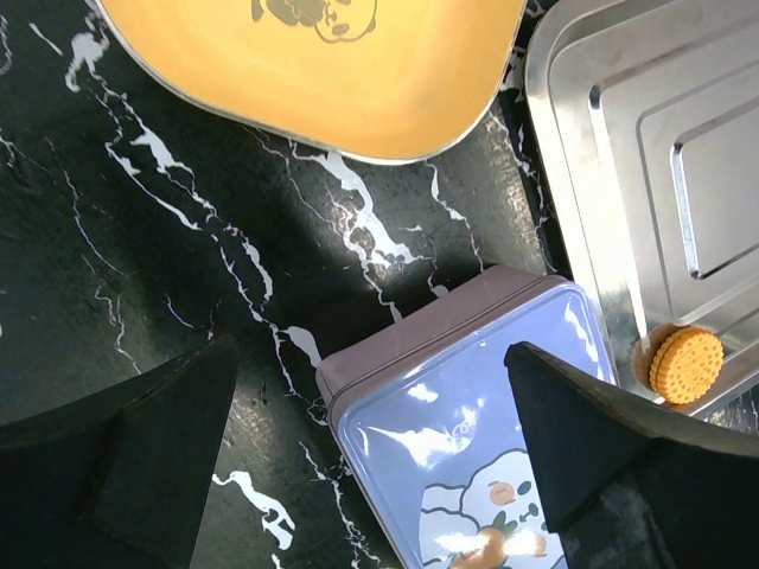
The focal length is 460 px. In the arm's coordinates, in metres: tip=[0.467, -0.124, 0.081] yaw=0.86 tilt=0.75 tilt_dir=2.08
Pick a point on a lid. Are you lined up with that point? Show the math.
Lid: pixel (433, 443)
Where the gripper would land if it went straight down: (331, 307)
Offset right in the picture ~ 0.029 m
Offset up in the picture ~ -0.045 m
Picture right, in the arm's axes = (cos(yaw), sin(yaw)) = (cos(0.86), sin(0.86)) = (0.652, 0.758)
Picture up, in the arm's axes = (-sin(yaw), cos(yaw)) = (-0.758, 0.652)
Move = offset right * picture right + offset up * picture up = 0.029 * (0.652, 0.758) + (-0.045) * (-0.758, 0.652) = (0.053, -0.007) m
Goal = tip + move = (0.467, -0.124) + (0.053, -0.007) = (0.520, -0.131) m
Distance to move = sqrt(0.053**2 + (-0.007)**2) = 0.053 m
Lined up (within 0.02 m)? 0.053 >= 0.02, so no
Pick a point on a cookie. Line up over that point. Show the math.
Cookie: pixel (686, 366)
Where the gripper would land if it went straight down: (331, 307)
Offset right in the picture ~ 0.212 m
Offset up in the picture ~ -0.044 m
Picture right, in the arm's axes = (cos(yaw), sin(yaw)) = (cos(0.86), sin(0.86)) = (0.652, 0.758)
Picture up, in the arm's axes = (-sin(yaw), cos(yaw)) = (-0.758, 0.652)
Move = offset right * picture right + offset up * picture up = 0.212 * (0.652, 0.758) + (-0.044) * (-0.758, 0.652) = (0.172, 0.132) m
Goal = tip + move = (0.467, -0.124) + (0.172, 0.132) = (0.639, 0.008) m
Distance to move = sqrt(0.172**2 + 0.132**2) = 0.217 m
Already lined up (within 0.02 m)? 0.217 >= 0.02, so no
